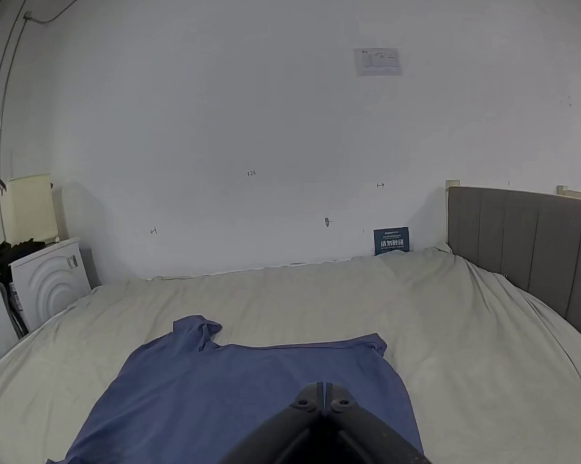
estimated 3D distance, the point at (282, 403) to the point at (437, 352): 32 cm
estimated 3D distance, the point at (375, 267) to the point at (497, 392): 72 cm
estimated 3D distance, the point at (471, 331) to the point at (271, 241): 101 cm
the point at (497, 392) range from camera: 27 cm
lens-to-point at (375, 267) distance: 99 cm
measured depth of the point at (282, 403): 38 cm
